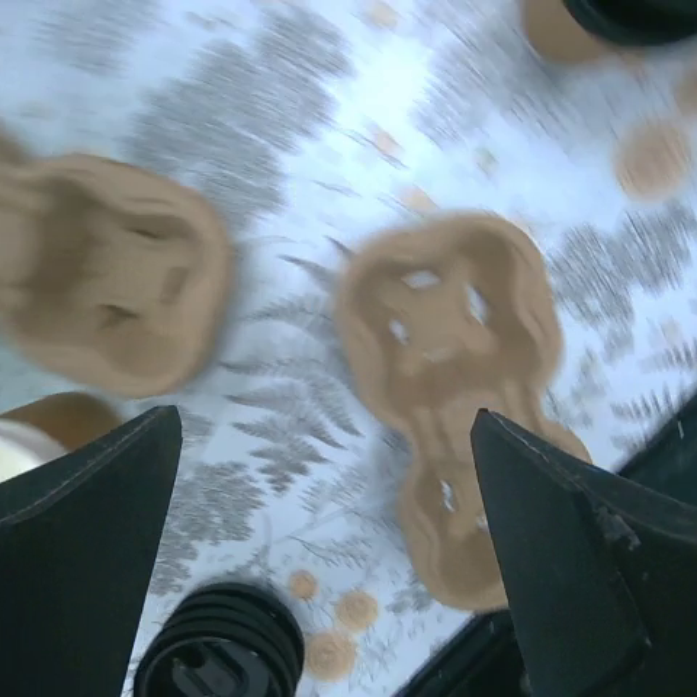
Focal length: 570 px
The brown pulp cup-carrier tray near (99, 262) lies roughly 20.3 centimeters from the fingertips.
